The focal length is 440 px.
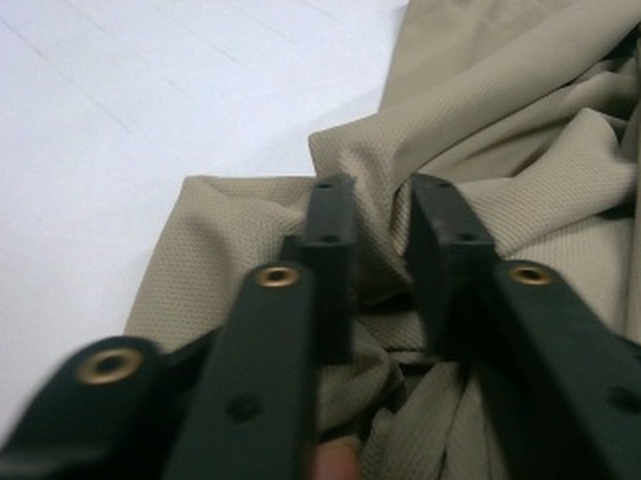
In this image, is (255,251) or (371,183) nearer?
(255,251)

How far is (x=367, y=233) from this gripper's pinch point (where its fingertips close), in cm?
0.3

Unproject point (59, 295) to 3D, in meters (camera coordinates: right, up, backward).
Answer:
(-0.077, -0.016, -0.136)

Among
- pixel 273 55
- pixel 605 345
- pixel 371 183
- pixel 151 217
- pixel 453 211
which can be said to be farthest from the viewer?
pixel 273 55

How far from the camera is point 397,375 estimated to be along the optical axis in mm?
105

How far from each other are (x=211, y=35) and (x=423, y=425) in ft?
0.665

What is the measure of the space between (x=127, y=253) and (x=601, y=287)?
0.459 ft

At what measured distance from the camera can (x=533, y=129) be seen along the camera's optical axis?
6.53 inches

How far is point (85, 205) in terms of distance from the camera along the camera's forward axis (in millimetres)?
156

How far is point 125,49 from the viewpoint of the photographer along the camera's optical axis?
0.210 m

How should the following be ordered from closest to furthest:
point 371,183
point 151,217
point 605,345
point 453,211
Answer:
point 605,345
point 453,211
point 371,183
point 151,217

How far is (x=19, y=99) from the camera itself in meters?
0.189

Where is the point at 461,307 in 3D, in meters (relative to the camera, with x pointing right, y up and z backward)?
(0.026, -0.012, -0.079)

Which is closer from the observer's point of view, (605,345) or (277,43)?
(605,345)

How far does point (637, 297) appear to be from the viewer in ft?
0.325

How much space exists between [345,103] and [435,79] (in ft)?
0.140

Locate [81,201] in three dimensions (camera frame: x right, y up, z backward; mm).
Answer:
(-82, 13, -157)

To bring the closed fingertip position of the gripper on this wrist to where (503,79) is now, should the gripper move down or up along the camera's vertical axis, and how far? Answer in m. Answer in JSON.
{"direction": "up", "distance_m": 0.055}

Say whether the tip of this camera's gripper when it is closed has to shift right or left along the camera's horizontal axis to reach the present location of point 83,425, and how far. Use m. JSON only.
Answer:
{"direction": "left", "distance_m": 0.042}

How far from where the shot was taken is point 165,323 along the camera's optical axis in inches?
4.20

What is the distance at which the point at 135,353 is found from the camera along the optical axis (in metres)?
0.065

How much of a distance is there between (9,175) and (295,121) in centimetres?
10.5

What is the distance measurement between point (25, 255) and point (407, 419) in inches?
5.00

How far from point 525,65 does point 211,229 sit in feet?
0.433

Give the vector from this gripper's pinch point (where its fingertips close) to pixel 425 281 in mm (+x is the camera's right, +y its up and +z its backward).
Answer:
(8, -13, 17)

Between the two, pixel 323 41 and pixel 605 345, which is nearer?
pixel 605 345

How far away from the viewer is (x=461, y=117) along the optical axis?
151 millimetres
